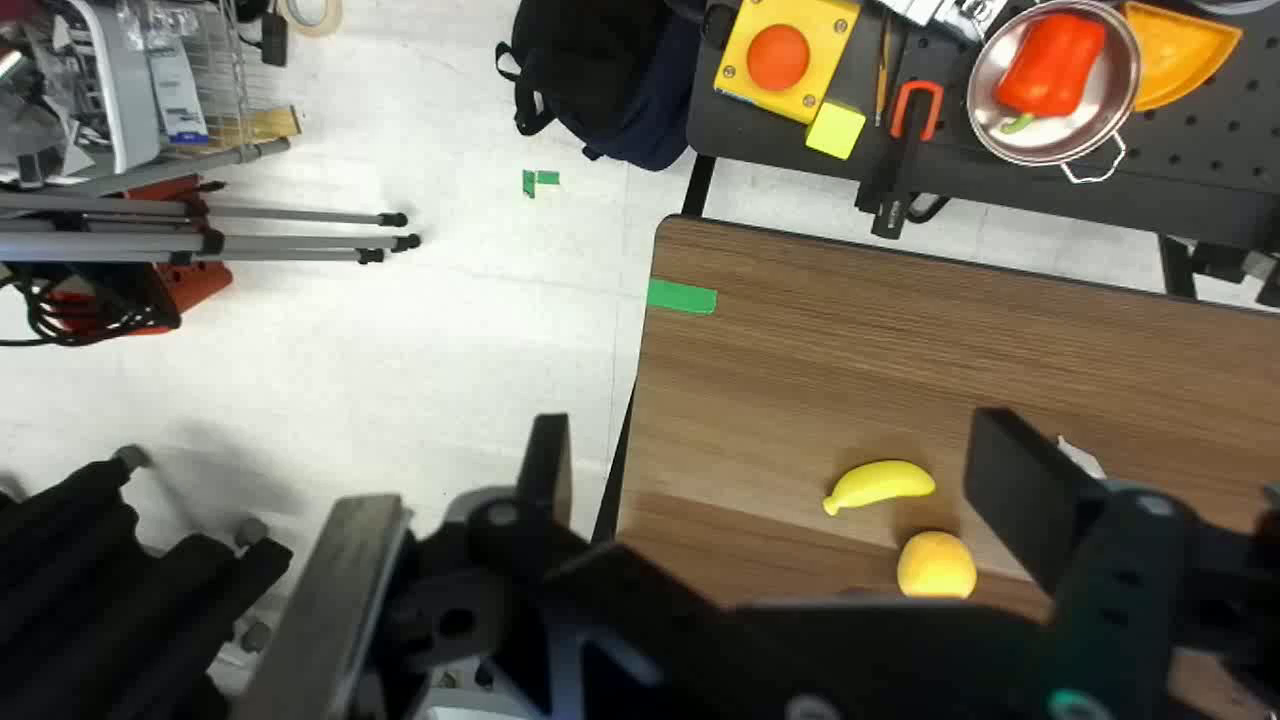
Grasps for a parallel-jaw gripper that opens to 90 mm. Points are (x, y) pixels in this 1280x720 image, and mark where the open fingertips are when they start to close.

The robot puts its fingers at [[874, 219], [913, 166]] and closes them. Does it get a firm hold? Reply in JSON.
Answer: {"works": false, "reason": "too_narrow"}

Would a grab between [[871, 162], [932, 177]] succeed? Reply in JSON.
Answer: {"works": true}

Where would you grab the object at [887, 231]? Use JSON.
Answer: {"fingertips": [[876, 164], [926, 174]]}

